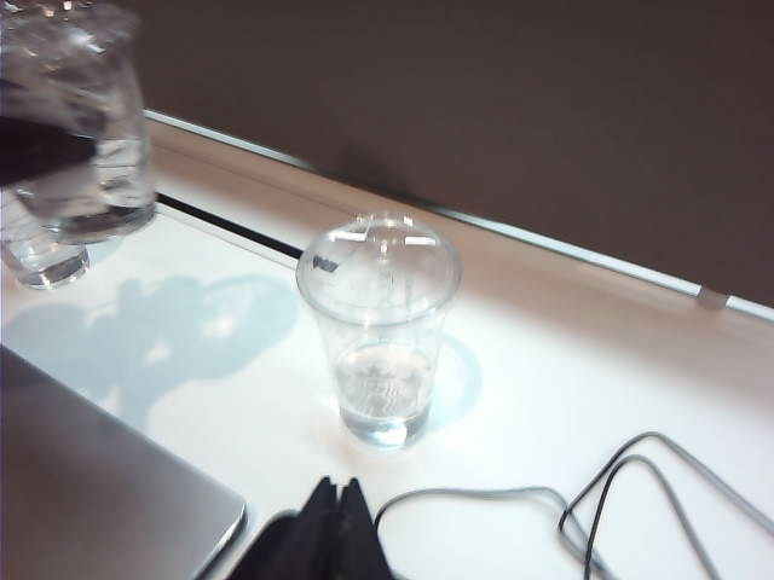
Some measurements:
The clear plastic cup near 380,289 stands 15.2 cm high.
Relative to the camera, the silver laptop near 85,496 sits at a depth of 34.9 cm.
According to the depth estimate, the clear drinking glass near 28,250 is 49.2 cm from the camera.
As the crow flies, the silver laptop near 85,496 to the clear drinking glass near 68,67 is 25.8 cm.
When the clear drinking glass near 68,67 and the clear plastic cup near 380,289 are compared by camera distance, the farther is the clear plastic cup.
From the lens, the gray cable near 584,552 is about 33.7 cm away.
